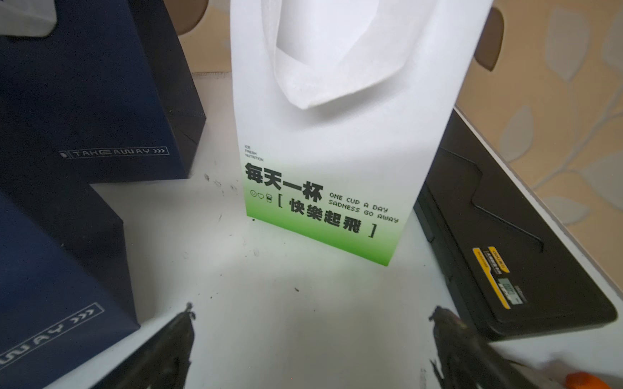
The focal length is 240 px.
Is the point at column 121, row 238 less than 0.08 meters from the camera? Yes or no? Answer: no
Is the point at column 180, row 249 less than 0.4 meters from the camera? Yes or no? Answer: yes
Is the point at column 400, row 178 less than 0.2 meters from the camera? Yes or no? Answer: yes
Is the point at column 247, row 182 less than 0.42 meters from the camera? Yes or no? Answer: yes
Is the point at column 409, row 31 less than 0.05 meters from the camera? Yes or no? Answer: no
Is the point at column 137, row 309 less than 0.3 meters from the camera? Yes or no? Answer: yes
